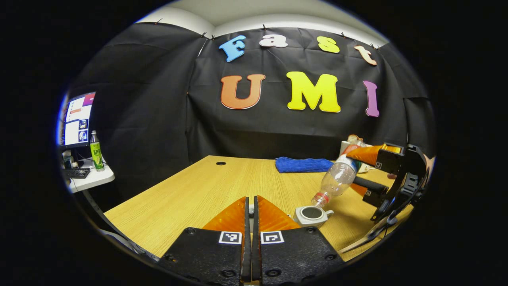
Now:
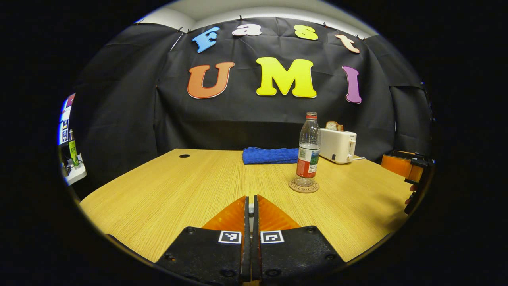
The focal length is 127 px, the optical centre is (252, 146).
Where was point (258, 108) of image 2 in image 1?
[289, 121]
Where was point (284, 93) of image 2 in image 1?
[312, 107]
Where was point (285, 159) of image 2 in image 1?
[314, 169]
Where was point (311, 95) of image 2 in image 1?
[336, 110]
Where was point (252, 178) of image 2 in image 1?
[287, 185]
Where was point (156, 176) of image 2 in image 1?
[202, 182]
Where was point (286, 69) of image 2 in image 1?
[314, 84]
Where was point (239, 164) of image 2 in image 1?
[274, 172]
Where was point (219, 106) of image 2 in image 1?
[253, 118]
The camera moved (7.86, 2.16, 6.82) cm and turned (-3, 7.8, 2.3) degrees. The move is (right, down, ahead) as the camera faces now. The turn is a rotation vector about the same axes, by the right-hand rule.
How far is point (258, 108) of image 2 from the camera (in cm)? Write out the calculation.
Match in image 1: (289, 121)
Lens distortion: too large to triangulate
Depth ≈ 64.5 cm
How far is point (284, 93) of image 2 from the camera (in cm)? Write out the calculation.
Match in image 1: (312, 107)
Lens distortion: too large to triangulate
Depth ≈ 62.0 cm
